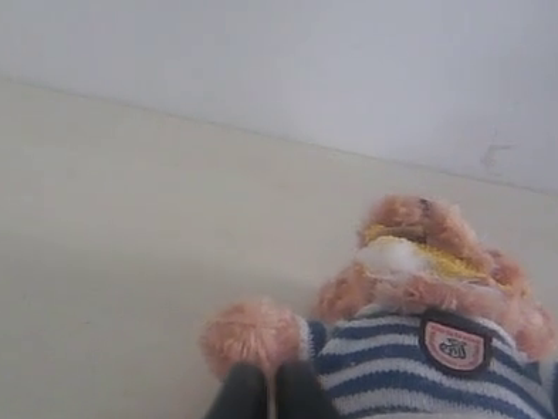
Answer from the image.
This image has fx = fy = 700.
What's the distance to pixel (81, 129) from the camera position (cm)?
approx. 61.3 cm

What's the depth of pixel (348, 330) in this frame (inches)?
approx. 12.9 in

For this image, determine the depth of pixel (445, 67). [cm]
approx. 61.5 cm

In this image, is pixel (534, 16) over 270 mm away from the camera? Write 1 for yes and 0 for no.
1

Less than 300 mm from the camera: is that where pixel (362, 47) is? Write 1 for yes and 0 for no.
0

